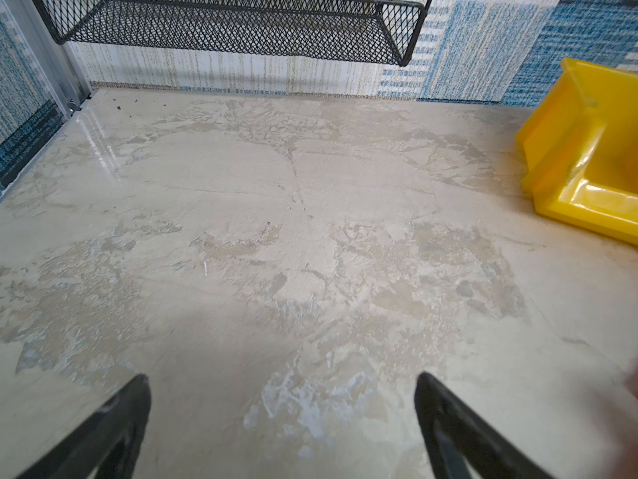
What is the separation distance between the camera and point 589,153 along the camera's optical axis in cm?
23.7

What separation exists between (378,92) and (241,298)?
14.36 inches

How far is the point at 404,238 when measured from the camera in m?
0.241

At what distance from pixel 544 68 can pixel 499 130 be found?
0.480 feet

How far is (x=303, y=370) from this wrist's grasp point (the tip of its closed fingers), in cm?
7.5

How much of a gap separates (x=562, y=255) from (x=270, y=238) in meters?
0.246

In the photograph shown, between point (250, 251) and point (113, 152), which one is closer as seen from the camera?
point (250, 251)

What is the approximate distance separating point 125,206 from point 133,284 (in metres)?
0.078

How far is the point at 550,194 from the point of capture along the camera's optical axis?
0.253 metres

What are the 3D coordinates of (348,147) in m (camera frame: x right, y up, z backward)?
(0.031, 0.098, -0.310)

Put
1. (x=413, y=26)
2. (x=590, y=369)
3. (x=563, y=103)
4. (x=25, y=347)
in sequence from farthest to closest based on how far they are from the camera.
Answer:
(x=563, y=103)
(x=413, y=26)
(x=590, y=369)
(x=25, y=347)

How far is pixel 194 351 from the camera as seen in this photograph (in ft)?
0.519

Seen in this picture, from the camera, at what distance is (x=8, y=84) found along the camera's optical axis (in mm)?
252

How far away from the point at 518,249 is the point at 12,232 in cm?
41.4

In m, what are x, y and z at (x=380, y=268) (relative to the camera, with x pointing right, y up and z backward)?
(0.045, -0.021, -0.218)

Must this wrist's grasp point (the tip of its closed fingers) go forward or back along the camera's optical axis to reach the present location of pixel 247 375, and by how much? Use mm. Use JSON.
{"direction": "forward", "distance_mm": 62}

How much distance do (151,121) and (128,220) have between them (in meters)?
0.149

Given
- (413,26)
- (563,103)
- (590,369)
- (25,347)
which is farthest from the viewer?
(563,103)

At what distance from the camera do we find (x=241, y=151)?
10.96 inches

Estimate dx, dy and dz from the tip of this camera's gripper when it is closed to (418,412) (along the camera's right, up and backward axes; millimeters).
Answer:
(49, -9, -8)

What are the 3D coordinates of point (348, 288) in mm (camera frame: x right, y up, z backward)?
(20, -34, -203)

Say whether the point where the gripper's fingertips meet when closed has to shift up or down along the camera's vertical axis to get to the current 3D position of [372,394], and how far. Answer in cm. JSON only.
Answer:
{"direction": "down", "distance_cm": 3.6}

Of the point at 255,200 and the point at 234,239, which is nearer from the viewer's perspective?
the point at 234,239

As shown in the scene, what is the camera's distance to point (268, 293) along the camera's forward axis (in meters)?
0.190

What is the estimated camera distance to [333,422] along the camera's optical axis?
0.153 meters

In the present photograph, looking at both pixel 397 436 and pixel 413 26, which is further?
pixel 413 26

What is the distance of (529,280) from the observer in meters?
0.235
